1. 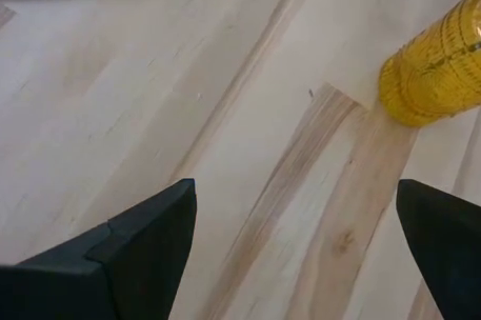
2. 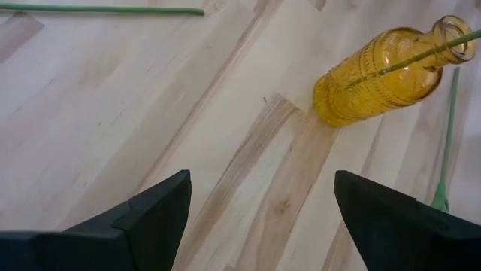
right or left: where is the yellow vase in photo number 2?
right

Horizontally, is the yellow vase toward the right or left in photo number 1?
right

